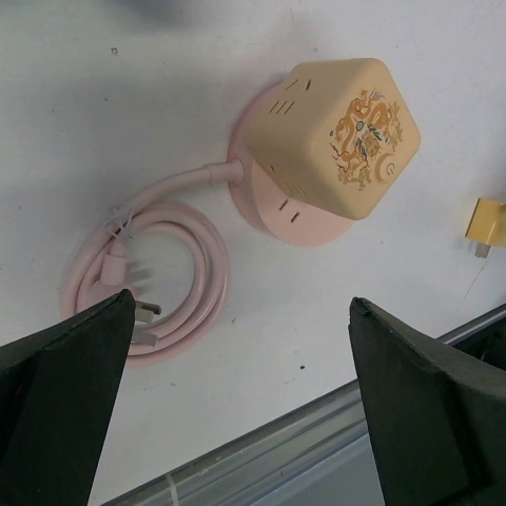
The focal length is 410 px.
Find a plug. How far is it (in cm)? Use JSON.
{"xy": [491, 221], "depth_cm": 39.4}
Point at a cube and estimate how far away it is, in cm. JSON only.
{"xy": [348, 136], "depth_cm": 17.7}
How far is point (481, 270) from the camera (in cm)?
45.6
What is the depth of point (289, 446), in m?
0.370
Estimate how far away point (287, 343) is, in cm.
32.7
